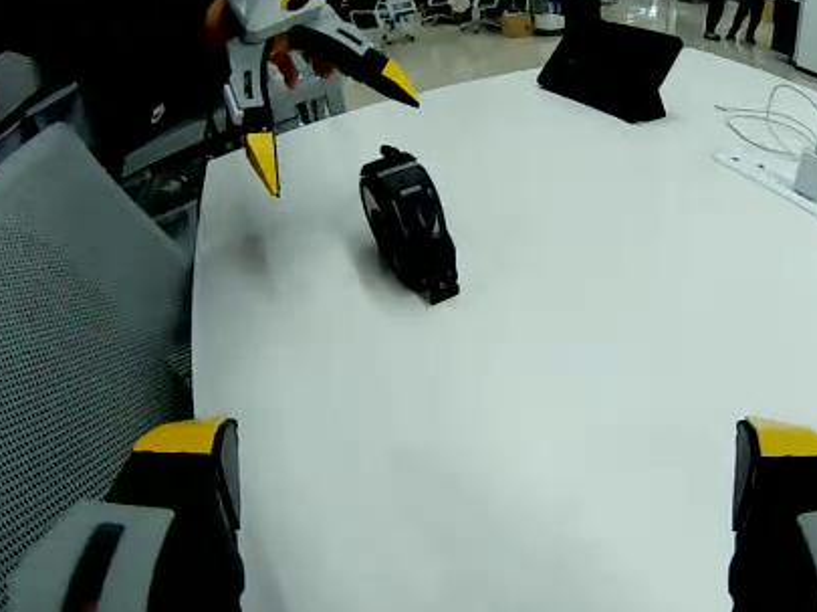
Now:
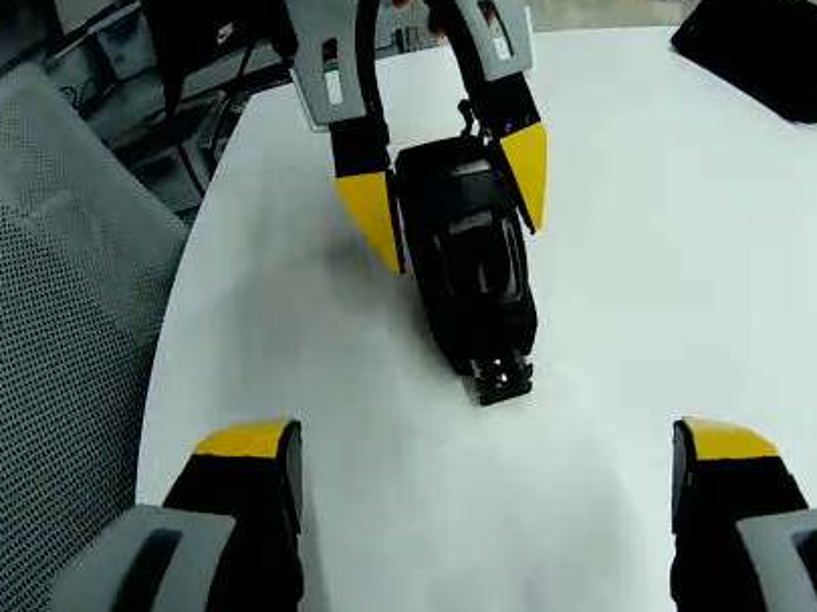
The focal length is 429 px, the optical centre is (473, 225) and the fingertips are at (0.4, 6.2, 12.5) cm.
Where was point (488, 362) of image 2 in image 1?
[431, 278]
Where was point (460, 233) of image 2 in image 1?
[406, 195]
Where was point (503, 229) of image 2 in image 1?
[428, 193]
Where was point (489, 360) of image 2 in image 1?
[432, 277]
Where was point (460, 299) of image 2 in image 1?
[411, 237]
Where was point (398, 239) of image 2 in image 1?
[370, 217]
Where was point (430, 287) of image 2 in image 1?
[393, 237]
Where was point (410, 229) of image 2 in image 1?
[380, 206]
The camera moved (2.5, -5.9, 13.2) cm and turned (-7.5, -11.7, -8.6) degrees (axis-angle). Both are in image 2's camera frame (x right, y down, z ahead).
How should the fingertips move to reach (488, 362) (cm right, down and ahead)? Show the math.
Same point in image 1: (431, 278)
Lens distortion: small
Without the rotation = (431, 278) rotated by (7.5, 11.7, 8.6) degrees = (515, 221)
Shift in y = 221 - 362 = -141 px
Pixels from centre = 221 - 225 = -4 px
Depth = (focal length · move down - pixels from centre · move ahead) / shift = (429 · (-5.9) - (-4) · 13.2) / (-141) = (-2531.1 - (-52.8)) / (-141) = -2478.3 / (-141) = 17.6 cm
Right of the camera ≈ 0.6 cm
Down from the camera ≈ 5.8 cm
From the fingertips = (right, down, depth) - fingertips = (0.6, 5.8, 17.6) - (0.4, 6.2, 12.5) = (0.2, -0.4, 5.1) cm
Is that point where the fingertips would close? no
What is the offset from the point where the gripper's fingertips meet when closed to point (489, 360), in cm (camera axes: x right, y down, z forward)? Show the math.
Same point in image 1: (432, 277)
Lens distortion: small
Without the rotation = (432, 277) rotated by (7.5, 11.7, 8.6) degrees = (517, 221)
Shift in y = 221 - 360 = -139 px
Pixels from centre = 221 - 225 = -4 px
Depth = (focal length · move down - pixels from centre · move ahead) / shift = (429 · (-5.9) - (-4) · 13.2) / (-139) = (-2531.1 - (-52.8)) / (-139) = -2478.3 / (-139) = 17.8 cm
Right of the camera ≈ 0.7 cm
Down from the camera ≈ 5.8 cm
From the fingertips = (right, down, depth) - fingertips = (0.7, 5.8, 17.8) - (0.4, 6.2, 12.5) = (0.3, -0.4, 5.3) cm
Is that point where the fingertips would close? no
